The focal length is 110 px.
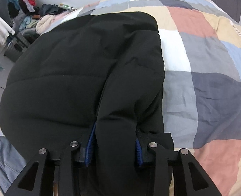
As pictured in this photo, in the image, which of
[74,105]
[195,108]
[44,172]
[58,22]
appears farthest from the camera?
[58,22]

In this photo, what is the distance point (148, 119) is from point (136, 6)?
0.55 m

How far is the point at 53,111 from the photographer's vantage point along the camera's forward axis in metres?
0.11

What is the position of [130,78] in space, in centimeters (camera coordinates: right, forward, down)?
(1.1, 11.2, -2.1)

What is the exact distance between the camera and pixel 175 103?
0.567 feet

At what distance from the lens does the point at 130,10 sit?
0.38m

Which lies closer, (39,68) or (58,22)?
(39,68)

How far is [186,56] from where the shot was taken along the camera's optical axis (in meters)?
0.20

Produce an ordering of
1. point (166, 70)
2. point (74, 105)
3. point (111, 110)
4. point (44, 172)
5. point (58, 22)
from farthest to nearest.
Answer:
point (58, 22), point (166, 70), point (74, 105), point (111, 110), point (44, 172)

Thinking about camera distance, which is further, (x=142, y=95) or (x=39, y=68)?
(x=39, y=68)

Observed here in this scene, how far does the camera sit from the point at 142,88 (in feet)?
0.36

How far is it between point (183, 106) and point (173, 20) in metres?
0.32

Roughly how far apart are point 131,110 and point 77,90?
0.224ft

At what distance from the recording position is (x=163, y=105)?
0.580 feet

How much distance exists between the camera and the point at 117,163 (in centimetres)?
7.5

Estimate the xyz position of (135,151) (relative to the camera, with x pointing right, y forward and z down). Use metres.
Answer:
(0.013, 0.079, 0.043)

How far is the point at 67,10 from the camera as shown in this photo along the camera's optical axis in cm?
121.1

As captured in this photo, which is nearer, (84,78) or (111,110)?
(111,110)

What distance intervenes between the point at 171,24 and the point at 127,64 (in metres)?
0.30

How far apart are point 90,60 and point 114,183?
0.461 feet

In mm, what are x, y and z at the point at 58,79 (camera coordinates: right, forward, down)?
(-82, 125, -25)

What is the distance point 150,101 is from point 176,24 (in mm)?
327

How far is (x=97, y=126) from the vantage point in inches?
3.64
